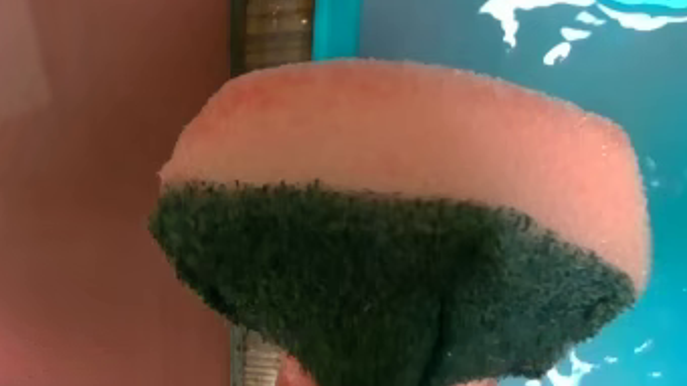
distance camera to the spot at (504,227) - 69 mm
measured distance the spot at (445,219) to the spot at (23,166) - 225 mm
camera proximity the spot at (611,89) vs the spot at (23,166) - the spot at (611,89)
